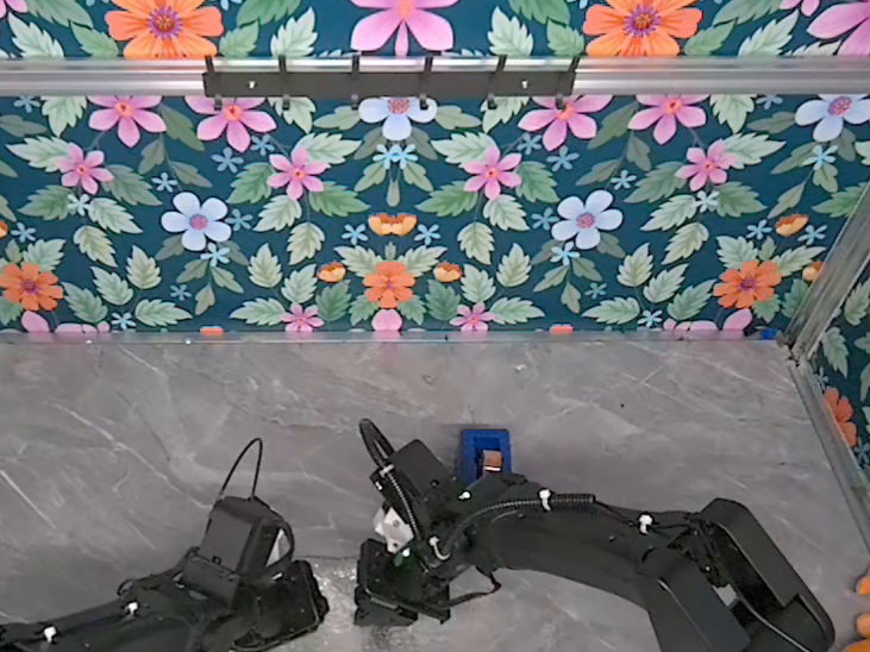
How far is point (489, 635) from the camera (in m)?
0.947
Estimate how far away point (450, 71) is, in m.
0.948
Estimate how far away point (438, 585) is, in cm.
84.2
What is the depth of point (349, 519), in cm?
103.6
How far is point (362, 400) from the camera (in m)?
1.164
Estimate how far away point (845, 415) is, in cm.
118.7
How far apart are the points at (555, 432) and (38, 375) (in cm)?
69.8
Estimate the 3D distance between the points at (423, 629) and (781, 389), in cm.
61.5
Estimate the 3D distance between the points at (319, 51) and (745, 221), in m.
0.591
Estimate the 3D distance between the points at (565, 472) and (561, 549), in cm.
45.5
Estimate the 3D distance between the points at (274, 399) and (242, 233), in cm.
21.9
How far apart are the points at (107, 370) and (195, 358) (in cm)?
12.3
